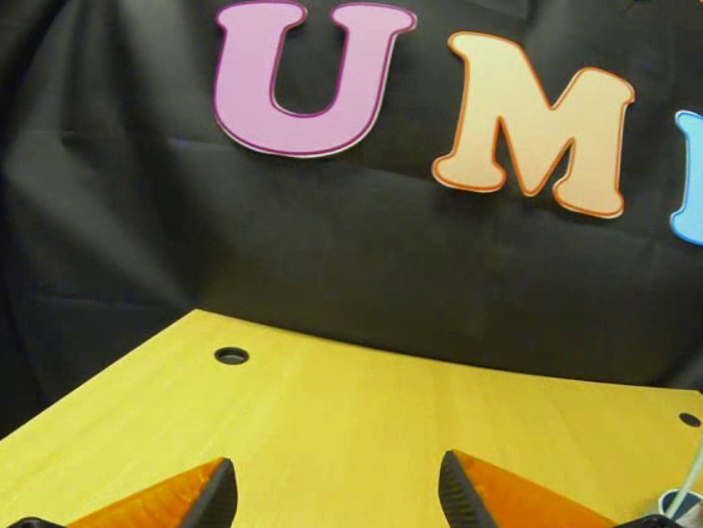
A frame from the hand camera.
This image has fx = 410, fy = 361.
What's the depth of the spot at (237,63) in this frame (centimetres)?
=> about 55.2 centimetres
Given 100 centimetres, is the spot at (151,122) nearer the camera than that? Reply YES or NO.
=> YES
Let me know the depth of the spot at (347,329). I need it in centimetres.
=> about 66.8 centimetres
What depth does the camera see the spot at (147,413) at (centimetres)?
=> about 37.9 centimetres
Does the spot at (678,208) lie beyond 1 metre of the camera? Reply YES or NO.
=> NO
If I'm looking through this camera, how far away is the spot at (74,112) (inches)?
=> about 21.5 inches
